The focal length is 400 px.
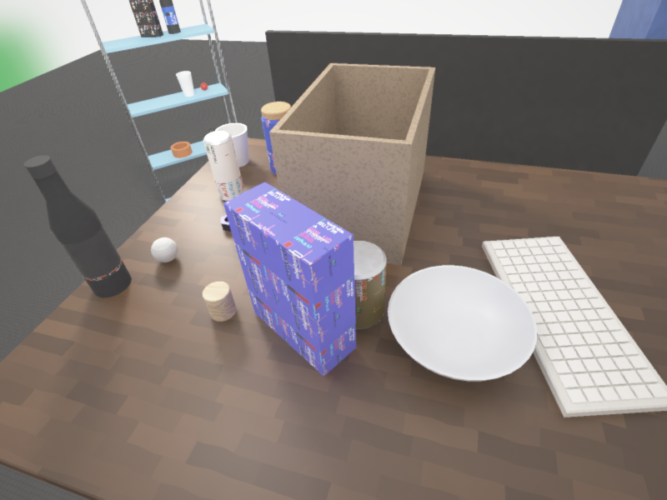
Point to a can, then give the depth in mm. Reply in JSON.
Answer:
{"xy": [223, 164], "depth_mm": 770}

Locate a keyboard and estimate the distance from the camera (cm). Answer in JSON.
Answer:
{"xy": [577, 332], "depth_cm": 53.1}

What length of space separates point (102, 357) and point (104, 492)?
18.7 cm

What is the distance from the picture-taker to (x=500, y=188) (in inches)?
32.07

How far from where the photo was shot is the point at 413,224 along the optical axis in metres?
0.743

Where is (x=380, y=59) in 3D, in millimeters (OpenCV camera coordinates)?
(130, -525, 1103)

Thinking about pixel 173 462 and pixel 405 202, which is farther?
pixel 405 202

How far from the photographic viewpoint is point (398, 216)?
1.964 ft

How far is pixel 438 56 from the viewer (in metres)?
1.054

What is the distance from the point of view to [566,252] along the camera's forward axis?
64.4cm

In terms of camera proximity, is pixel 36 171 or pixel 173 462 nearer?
pixel 173 462

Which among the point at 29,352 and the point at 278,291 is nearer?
the point at 278,291

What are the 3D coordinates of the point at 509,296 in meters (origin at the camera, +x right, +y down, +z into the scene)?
(0.242, 0.064, 0.552)

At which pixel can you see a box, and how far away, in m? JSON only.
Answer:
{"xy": [297, 273], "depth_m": 0.416}

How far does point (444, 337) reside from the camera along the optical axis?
55.0 cm

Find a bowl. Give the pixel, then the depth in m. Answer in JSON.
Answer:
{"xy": [462, 322], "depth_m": 0.567}

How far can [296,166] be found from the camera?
59.1cm

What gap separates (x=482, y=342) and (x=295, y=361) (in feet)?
0.834

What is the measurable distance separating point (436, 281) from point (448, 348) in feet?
0.337

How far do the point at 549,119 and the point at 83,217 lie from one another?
1.108 metres

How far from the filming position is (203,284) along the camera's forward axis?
65.6cm
